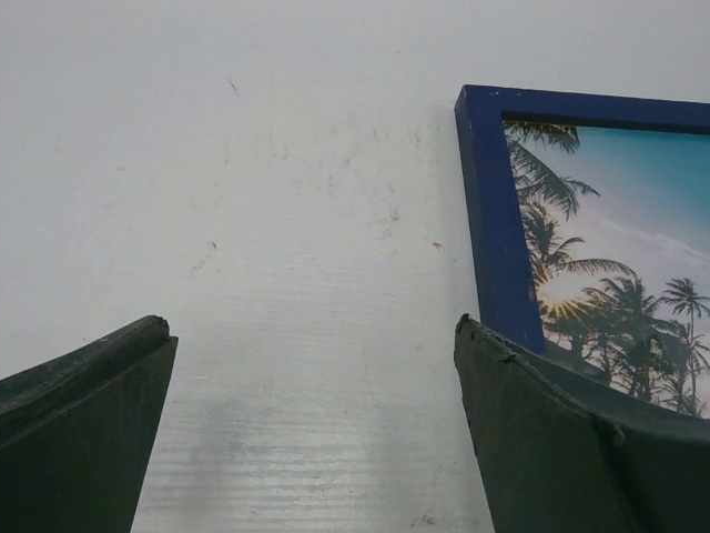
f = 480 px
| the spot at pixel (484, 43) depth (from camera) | 35 centimeters |
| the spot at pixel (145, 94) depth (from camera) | 29 centimeters |
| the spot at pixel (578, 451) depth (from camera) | 8 centimeters |
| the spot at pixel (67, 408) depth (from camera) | 9 centimeters |
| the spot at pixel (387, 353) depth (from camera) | 22 centimeters |
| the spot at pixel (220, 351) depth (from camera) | 21 centimeters |
